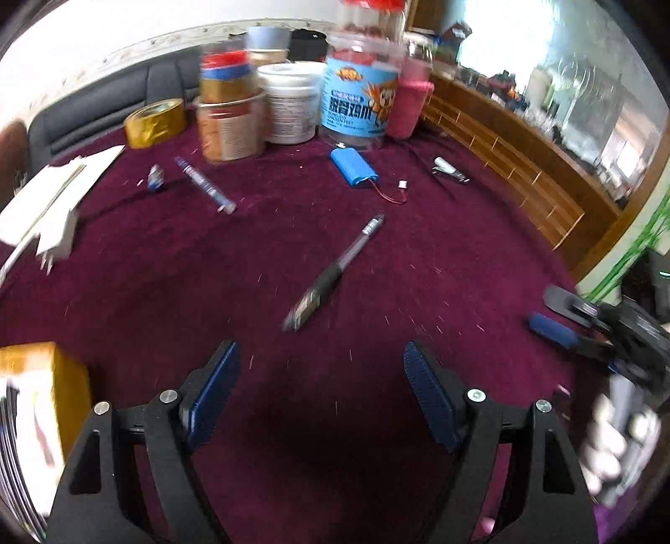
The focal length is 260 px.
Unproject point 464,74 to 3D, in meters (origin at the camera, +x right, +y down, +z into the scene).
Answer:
(0.644, -0.911, 0.766)

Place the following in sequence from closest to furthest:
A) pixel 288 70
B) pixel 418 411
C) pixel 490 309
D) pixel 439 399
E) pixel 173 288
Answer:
pixel 439 399 → pixel 418 411 → pixel 173 288 → pixel 490 309 → pixel 288 70

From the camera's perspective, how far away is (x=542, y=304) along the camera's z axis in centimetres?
21.4

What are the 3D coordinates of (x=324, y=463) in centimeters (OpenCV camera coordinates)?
(0.1, 11.1, 12.3)

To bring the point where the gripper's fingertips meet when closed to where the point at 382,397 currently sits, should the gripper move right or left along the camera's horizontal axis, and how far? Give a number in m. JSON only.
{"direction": "right", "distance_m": 0.039}

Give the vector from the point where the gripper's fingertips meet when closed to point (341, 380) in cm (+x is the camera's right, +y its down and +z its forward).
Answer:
(1.3, 3.3, 2.5)

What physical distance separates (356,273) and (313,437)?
0.127 m

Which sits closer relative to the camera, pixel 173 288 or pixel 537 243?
pixel 173 288

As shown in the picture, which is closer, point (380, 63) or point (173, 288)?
point (173, 288)

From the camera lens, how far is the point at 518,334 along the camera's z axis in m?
0.189

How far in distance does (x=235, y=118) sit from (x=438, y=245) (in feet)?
0.832

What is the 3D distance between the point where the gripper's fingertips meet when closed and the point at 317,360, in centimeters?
3.8

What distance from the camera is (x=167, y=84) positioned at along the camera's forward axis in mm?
781

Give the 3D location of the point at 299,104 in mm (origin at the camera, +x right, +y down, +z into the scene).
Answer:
(-29, -214, 272)

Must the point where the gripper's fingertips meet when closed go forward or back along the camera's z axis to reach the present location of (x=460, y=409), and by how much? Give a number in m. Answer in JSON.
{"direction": "back", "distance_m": 0.065}

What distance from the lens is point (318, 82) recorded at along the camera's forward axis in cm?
26.2

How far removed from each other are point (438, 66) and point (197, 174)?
3.771 feet

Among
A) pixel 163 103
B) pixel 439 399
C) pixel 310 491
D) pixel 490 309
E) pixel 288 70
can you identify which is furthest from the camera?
pixel 163 103

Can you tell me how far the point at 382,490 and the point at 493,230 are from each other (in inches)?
11.85

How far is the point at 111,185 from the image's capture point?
243mm

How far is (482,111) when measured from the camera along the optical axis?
0.665m

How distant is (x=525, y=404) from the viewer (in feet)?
0.487

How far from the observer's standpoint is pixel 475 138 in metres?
0.745

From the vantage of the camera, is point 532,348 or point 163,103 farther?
point 163,103

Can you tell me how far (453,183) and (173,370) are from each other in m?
0.381

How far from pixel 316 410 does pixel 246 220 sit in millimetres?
170

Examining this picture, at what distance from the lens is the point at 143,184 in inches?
9.69
